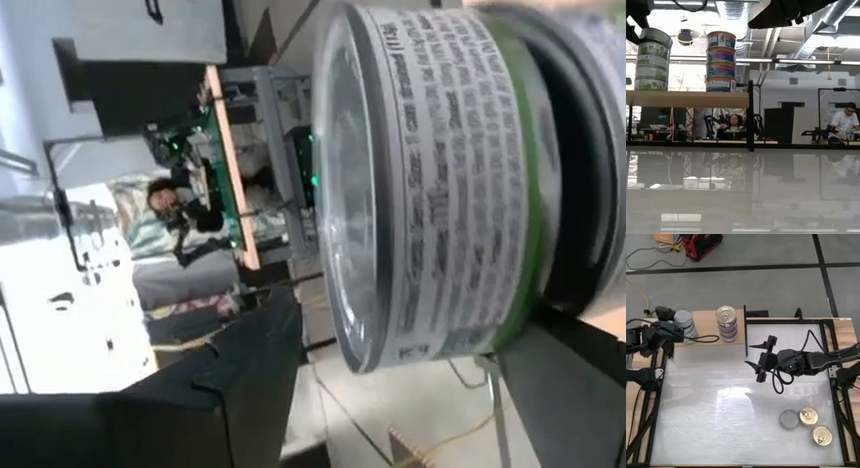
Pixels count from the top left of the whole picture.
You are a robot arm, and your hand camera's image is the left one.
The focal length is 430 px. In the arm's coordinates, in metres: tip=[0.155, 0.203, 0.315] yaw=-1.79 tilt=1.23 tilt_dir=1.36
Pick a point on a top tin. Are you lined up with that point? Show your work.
Top tin: at (458, 192)
Going straight down, the gripper lands at: (395, 310)
Error right in the picture ≈ 0.029 m
Error up in the picture ≈ 0.038 m
Picture right, in the arm's axes = (cos(yaw), sin(yaw)) = (cos(-1.79), sin(-1.79)) = (-0.217, -0.976)
Picture up, in the arm's axes = (-sin(yaw), cos(yaw)) = (0.976, -0.217)
Move = error right * picture right + error up * picture up = 0.029 * (-0.217, -0.976) + 0.038 * (0.976, -0.217) = (0.031, -0.037) m
New position = tip + move = (0.155, 0.203) + (0.031, -0.037) = (0.186, 0.166) m
Distance to move = sqrt(0.031^2 + (-0.037)^2) = 0.048 m
Lined up (within 0.02 m)? 0.048 >= 0.02, so no
